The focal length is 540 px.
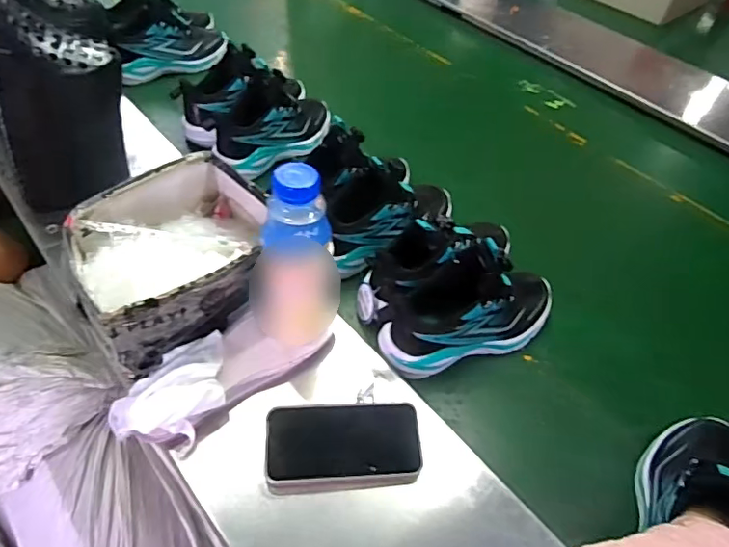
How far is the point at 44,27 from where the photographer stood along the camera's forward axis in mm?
630

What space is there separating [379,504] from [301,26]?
1026 millimetres

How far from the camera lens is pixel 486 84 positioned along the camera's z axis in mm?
1057

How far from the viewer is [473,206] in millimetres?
1059

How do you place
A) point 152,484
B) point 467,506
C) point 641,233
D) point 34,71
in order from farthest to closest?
point 641,233 → point 152,484 → point 34,71 → point 467,506

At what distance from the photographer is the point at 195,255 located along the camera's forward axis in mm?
582

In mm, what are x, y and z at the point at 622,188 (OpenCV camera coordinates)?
(449, -148, 935)

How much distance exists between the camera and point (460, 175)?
1059 mm

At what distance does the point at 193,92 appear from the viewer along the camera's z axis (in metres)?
0.819

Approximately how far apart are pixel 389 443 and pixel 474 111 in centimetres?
74.2

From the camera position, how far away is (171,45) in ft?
3.228

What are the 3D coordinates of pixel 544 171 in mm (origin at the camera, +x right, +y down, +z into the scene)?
(337, -190, 1006)

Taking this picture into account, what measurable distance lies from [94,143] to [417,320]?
503 millimetres

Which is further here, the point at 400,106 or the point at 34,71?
the point at 400,106

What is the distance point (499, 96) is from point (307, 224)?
70.4 centimetres

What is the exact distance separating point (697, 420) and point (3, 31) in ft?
2.811

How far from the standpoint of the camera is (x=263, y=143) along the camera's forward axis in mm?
810

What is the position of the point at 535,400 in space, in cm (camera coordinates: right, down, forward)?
(19.5, 14.5, 61.3)

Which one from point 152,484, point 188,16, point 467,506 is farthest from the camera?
point 188,16

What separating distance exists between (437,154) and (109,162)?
0.597 metres

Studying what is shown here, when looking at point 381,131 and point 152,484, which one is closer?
point 152,484

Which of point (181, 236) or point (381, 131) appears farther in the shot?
point (381, 131)

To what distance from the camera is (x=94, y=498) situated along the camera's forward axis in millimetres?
737
